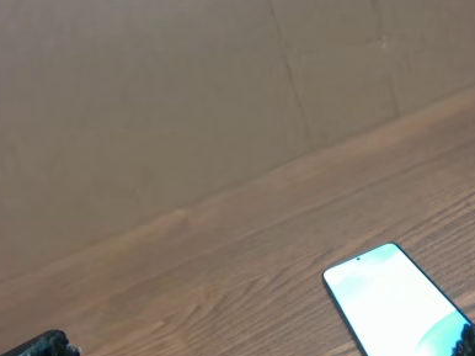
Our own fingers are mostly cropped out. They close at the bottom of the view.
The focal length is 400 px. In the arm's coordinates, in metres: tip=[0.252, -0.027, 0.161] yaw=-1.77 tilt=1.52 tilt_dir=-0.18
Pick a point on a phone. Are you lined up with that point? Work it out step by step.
Phone: at (407, 322)
Spot straight below the gripper: below the image
Offset right in the image ≈ 0.053 m
Offset up in the image ≈ 0.150 m
Image right, in the arm's axes = (cos(yaw), sin(yaw)) = (cos(-1.77), sin(-1.77)) = (-0.198, -0.980)
Image up, in the arm's axes = (-sin(yaw), cos(yaw)) = (0.980, -0.198)
Move = offset right × image right + offset up × image up = 0.053 × (-0.198, -0.980) + 0.150 × (0.980, -0.198) = (0.137, -0.082) m
Goal = tip + move = (0.252, -0.027) + (0.137, -0.082) = (0.389, -0.109) m
Length of the move = √(0.137² + (-0.082)²) = 0.160 m
Lined up (within 0.02 m)? 0.160 ≥ 0.02, so no
